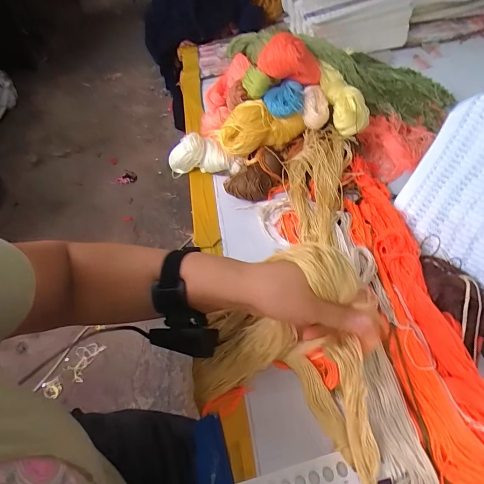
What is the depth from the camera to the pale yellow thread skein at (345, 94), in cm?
53.8
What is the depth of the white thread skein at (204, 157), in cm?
59.9
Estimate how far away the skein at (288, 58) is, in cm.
52.8
